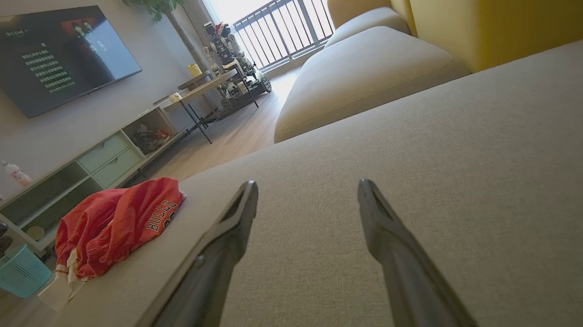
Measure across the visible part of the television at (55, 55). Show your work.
True size ≈ 79.9 cm
Opposite edges: (37, 13), (74, 99)
Size in the image = √((74 − 37)² + (99 − 13)²) = 94 px
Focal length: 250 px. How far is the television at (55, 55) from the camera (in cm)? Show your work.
Depth = focal length × true size ÷ size in the image = 250 × 79.9 ÷ 94 = 212.5 cm
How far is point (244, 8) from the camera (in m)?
3.89
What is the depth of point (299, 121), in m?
0.74
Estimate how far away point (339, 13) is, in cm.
269.9
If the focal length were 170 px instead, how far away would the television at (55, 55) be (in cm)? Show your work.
Depth = focal length × true size ÷ size in the image = 170 × 79.9 ÷ 94 = 144.5 cm
